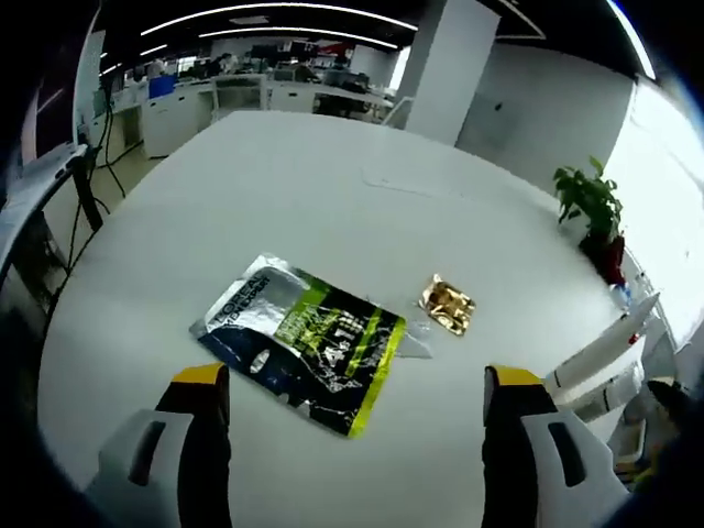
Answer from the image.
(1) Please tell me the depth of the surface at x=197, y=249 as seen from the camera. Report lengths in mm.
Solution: 217 mm.
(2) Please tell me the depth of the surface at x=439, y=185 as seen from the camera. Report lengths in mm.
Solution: 499 mm.
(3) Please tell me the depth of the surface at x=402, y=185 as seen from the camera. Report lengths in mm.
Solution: 439 mm.
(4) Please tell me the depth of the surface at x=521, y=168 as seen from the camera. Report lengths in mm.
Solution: 2086 mm.
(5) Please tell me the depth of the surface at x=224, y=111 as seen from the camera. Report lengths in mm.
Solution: 1292 mm.
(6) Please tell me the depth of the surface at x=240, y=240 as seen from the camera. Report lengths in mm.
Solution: 242 mm.
